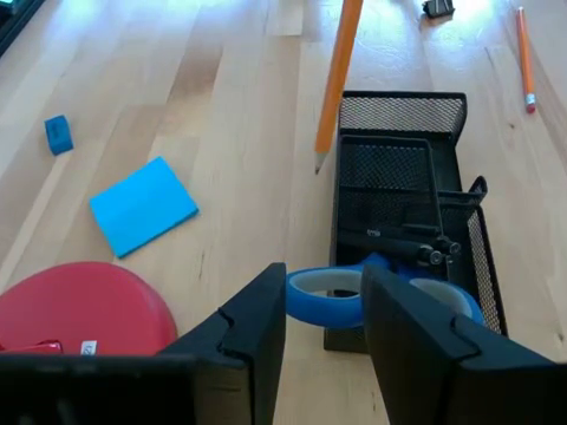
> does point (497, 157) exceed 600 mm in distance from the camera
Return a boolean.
False
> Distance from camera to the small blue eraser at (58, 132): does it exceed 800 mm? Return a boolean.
False
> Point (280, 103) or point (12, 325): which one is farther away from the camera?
My answer is point (280, 103).
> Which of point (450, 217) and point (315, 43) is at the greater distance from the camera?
Probably point (315, 43).
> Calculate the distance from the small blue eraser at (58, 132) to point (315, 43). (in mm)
306 mm or so.
